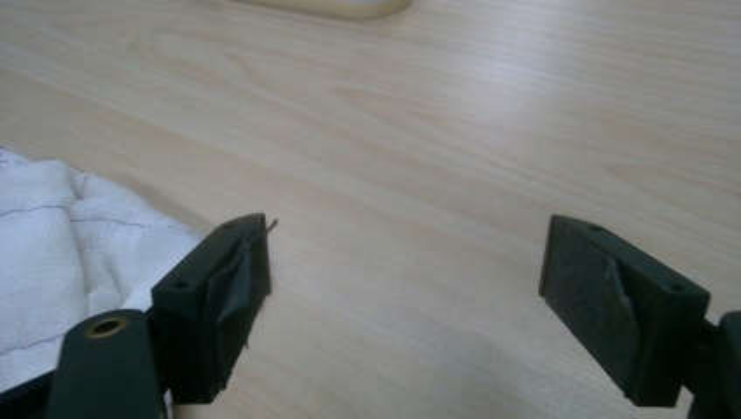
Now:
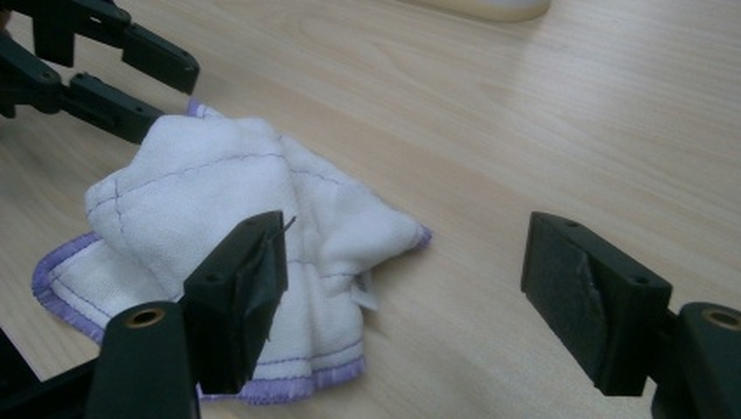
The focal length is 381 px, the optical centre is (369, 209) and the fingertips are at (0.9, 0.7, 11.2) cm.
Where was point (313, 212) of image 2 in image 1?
[109, 265]
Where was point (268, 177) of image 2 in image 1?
[32, 235]
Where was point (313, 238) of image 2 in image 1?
[109, 298]
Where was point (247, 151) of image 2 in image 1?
[8, 206]
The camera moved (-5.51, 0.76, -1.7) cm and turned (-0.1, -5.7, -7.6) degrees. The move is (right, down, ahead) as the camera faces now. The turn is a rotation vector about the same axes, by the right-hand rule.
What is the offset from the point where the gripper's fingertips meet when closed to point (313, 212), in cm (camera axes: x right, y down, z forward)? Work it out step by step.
Match in image 1: (109, 265)
Lens distortion: small
With the camera's turn undone = (109, 265) rotated by (0.1, 5.7, 7.6) degrees = (157, 231)
Parallax in x = 157 - 313 = -156 px
Pixels from centre = 157 - 369 = -212 px
Depth = (focal length · move right - pixels from centre · move ahead) / parallax = (381 · (-5.51) - (-212) · (-1.7)) / (-156) = (-2099.31 - 360.4) / (-156) = -2459.71 / (-156) = 15.8 cm
Right of the camera = (x - centre x) · depth / focal length = (313 - 369) · 15.8 / 381 = -2.3 cm
Down from the camera = (y - centre y) · depth / focal length = (212 - 209) · 15.8 / 381 = 0.1 cm
From the fingertips = (right, down, depth) - fingertips = (-2.3, 0.1, 15.8) - (0.9, 0.7, 11.2) = (-3.2, -0.6, 4.6) cm
If I closed now, would that point be between the fingertips? no
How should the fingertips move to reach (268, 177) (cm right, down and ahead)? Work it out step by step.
Match in image 1: (32, 235)
Lens distortion: small
With the camera's turn undone = (32, 235) rotated by (0.1, 5.7, 7.6) degrees = (94, 193)
Parallax in x = 94 - 268 = -174 px
Pixels from centre = 94 - 369 = -275 px
Depth = (focal length · move right - pixels from centre · move ahead) / parallax = (381 · (-5.51) - (-275) · (-1.7)) / (-174) = (-2099.31 - 467.5) / (-174) = -2566.81 / (-174) = 14.8 cm
Right of the camera = (x - centre x) · depth / focal length = (268 - 369) · 14.8 / 381 = -3.9 cm
Down from the camera = (y - centre y) · depth / focal length = (177 - 209) · 14.8 / 381 = -1.2 cm
From the fingertips = (right, down, depth) - fingertips = (-3.9, -1.2, 14.8) - (0.9, 0.7, 11.2) = (-4.8, -1.9, 3.6) cm
If I closed now, would that point be between the fingertips? no
